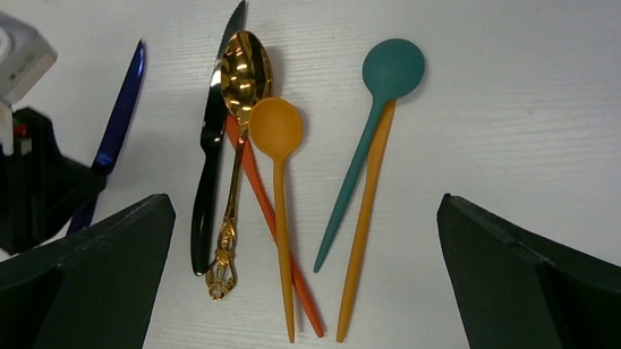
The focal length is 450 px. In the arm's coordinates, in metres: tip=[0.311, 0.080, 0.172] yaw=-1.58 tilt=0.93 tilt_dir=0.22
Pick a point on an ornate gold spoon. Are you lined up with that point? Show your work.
Ornate gold spoon: pixel (246, 78)
Spot straight below the gripper: (376, 182)
Offset right in the image ≈ -0.088 m
Offset up in the image ≈ 0.073 m
Image right, in the arm's axes = (cos(yaw), sin(yaw)) = (cos(-1.58), sin(-1.58)) = (-0.009, -1.000)
Image up, in the arm's axes = (-sin(yaw), cos(yaw)) = (1.000, -0.009)
Move = offset right × image right + offset up × image up = -0.088 × (-0.009, -1.000) + 0.073 × (1.000, -0.009) = (0.074, 0.087) m
New position = tip + move = (0.311, 0.080) + (0.074, 0.087) = (0.385, 0.167) m
Distance to move = √(0.074² + 0.087²) = 0.114 m
Lined up (within 0.02 m)? 0.114 ≥ 0.02, so no
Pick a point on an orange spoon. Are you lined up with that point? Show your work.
Orange spoon: pixel (277, 132)
Spot straight below the gripper: (376, 182)
Offset right in the image ≈ -0.070 m
Offset up in the image ≈ 0.035 m
Image right, in the arm's axes = (cos(yaw), sin(yaw)) = (cos(-1.58), sin(-1.58)) = (-0.009, -1.000)
Image up, in the arm's axes = (-sin(yaw), cos(yaw)) = (1.000, -0.009)
Move = offset right × image right + offset up × image up = -0.070 × (-0.009, -1.000) + 0.035 × (1.000, -0.009) = (0.036, 0.070) m
New position = tip + move = (0.311, 0.080) + (0.036, 0.070) = (0.347, 0.150) m
Distance to move = √(0.036² + 0.070²) = 0.079 m
Lined up (within 0.02 m)? 0.079 ≥ 0.02, so no
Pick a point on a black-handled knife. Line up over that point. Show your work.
Black-handled knife: pixel (217, 112)
Spot straight below the gripper: (376, 182)
Offset right in the image ≈ -0.122 m
Offset up in the image ≈ 0.053 m
Image right, in the arm's axes = (cos(yaw), sin(yaw)) = (cos(-1.58), sin(-1.58)) = (-0.009, -1.000)
Image up, in the arm's axes = (-sin(yaw), cos(yaw)) = (1.000, -0.009)
Move = offset right × image right + offset up × image up = -0.122 × (-0.009, -1.000) + 0.053 × (1.000, -0.009) = (0.054, 0.122) m
New position = tip + move = (0.311, 0.080) + (0.054, 0.122) = (0.365, 0.202) m
Distance to move = √(0.054² + 0.122²) = 0.133 m
Lined up before the move (within 0.02 m)? 0.133 ≥ 0.02, so no
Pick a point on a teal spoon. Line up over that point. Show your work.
Teal spoon: pixel (392, 70)
Spot straight below the gripper: (376, 182)
Offset right in the image ≈ 0.013 m
Offset up in the image ≈ 0.075 m
Image right, in the arm's axes = (cos(yaw), sin(yaw)) = (cos(-1.58), sin(-1.58)) = (-0.009, -1.000)
Image up, in the arm's axes = (-sin(yaw), cos(yaw)) = (1.000, -0.009)
Move = offset right × image right + offset up × image up = 0.013 × (-0.009, -1.000) + 0.075 × (1.000, -0.009) = (0.075, -0.014) m
New position = tip + move = (0.311, 0.080) + (0.075, -0.014) = (0.386, 0.066) m
Distance to move = √(0.075² + (-0.014)²) = 0.076 m
Lined up before the move (within 0.02 m)? 0.076 ≥ 0.02, so no
